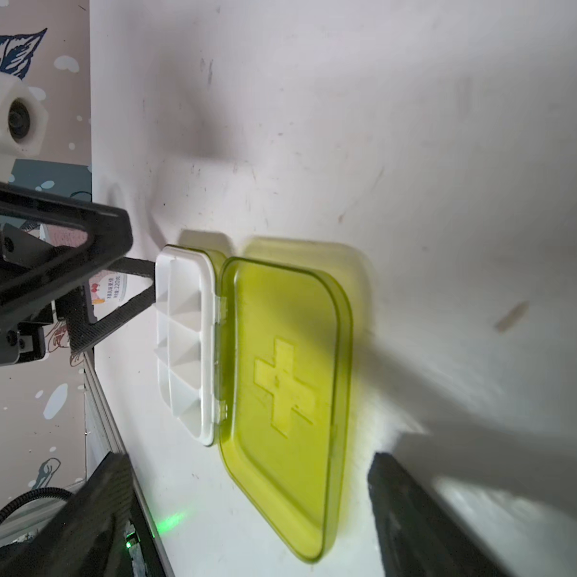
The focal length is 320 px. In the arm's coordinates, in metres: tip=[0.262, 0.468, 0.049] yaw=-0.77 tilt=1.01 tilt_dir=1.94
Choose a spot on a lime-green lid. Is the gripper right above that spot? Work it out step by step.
Lime-green lid: pixel (285, 390)
Where the gripper would land: (327, 435)
Error right in the image: about -0.021 m
Error up in the image: about 0.009 m
Image right, in the arm's axes = (cos(yaw), sin(yaw)) = (cos(-0.77), sin(-0.77)) = (0.718, -0.696)
Image up, in the arm's axes = (-sin(yaw), cos(yaw)) = (0.696, 0.718)
Move = error right * image right + error up * image up = -0.021 * (0.718, -0.696) + 0.009 * (0.696, 0.718) = (-0.009, 0.021) m
Goal = tip + move = (0.262, 0.468) + (-0.009, 0.021) = (0.253, 0.489) m
Length of the move = sqrt((-0.009)^2 + 0.021^2) = 0.023 m
Lined up (within 0.02 m)? 0.023 >= 0.02, so no
